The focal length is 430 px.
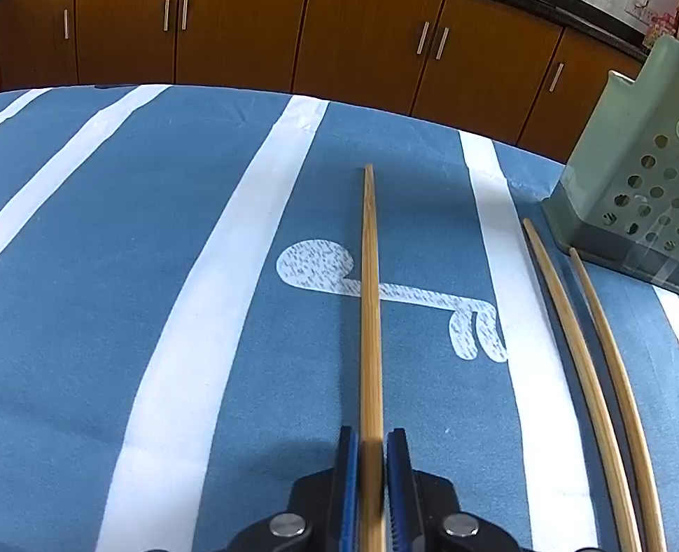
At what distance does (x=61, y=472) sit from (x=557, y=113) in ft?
5.062

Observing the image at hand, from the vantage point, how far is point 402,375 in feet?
0.494

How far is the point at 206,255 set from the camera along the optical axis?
180 millimetres

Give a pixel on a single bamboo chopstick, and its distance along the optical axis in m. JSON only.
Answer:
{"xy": [370, 316], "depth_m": 0.163}

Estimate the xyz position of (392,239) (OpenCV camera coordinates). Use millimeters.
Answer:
(25, -18, 209)

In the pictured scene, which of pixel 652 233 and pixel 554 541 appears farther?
pixel 652 233

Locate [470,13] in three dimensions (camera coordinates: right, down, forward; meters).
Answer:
(0.362, -0.797, 1.069)

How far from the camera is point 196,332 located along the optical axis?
5.91 inches

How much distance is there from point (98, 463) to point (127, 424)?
0.64 inches

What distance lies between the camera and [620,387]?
0.520ft

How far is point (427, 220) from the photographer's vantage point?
0.742ft

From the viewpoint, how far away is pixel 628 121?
0.585 ft

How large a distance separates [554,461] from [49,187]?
28.2cm

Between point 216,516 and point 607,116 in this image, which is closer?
point 216,516

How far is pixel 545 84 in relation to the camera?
1192mm

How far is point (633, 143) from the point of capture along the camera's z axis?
179 mm

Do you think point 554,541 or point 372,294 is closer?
point 554,541

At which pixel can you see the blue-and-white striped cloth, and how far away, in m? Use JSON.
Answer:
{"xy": [57, 337], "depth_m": 0.137}

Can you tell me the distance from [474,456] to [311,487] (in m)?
0.069
